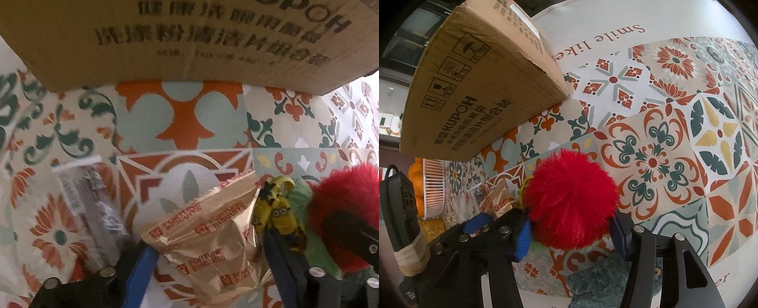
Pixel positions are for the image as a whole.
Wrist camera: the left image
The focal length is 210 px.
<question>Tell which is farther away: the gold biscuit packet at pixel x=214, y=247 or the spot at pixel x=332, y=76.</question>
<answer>The spot at pixel x=332, y=76.</answer>
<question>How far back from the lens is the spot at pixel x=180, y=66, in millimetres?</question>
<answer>123 millimetres.</answer>
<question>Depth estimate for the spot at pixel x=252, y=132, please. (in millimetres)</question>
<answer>144 millimetres.</answer>
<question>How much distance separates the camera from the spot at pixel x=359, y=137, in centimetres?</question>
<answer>16.5 centimetres.</answer>
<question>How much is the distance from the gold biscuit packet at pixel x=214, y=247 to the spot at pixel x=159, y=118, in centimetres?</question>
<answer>8.8 centimetres.</answer>
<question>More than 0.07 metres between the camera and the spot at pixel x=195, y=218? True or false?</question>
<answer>True.</answer>
